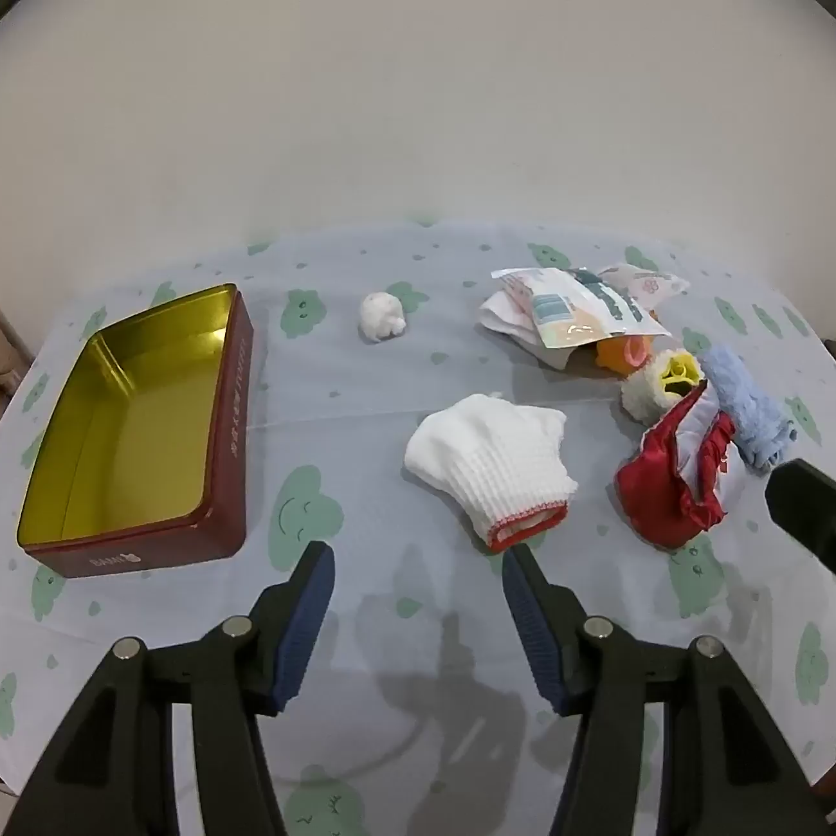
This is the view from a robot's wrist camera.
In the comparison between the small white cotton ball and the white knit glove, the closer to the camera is the white knit glove.
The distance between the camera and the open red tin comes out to 28.7 cm.
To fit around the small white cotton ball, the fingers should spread 3.7 cm.
